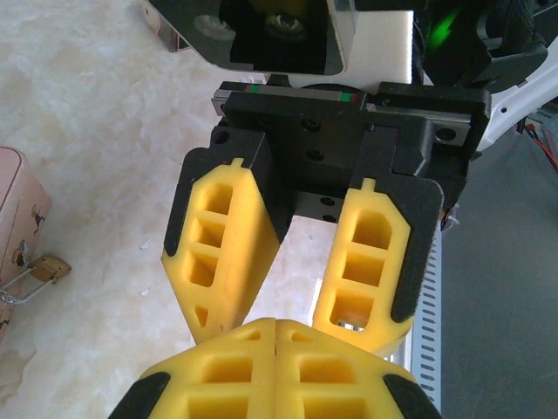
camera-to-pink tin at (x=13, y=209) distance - 29 centimetres
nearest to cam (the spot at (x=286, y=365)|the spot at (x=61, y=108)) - The spot at (x=286, y=365)
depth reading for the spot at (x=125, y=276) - 36 centimetres
